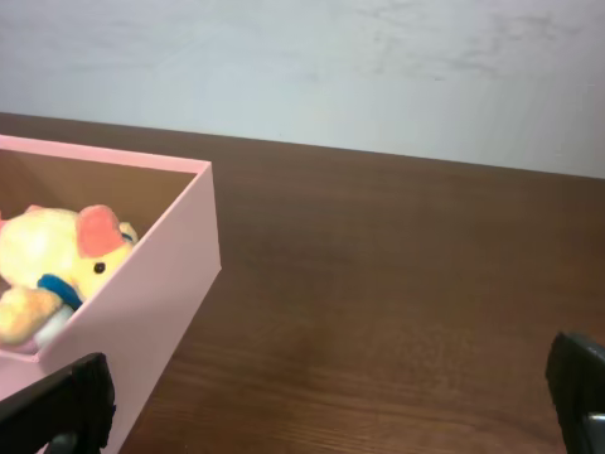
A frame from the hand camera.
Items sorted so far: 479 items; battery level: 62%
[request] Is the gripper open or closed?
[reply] Open
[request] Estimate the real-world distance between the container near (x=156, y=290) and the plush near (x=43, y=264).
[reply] about 0.074 m
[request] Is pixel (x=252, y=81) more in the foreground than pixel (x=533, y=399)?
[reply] no
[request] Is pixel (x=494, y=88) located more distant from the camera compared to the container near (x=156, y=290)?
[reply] yes
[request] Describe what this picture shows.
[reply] A pink box holding a pale yellow stuffed animal sits on a dark brown wooden surface, with a light wall behind and black gripper fingers at the lower edges.
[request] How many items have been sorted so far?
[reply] So far, 479 items have been sorted.
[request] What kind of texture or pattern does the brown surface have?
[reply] Wood grain
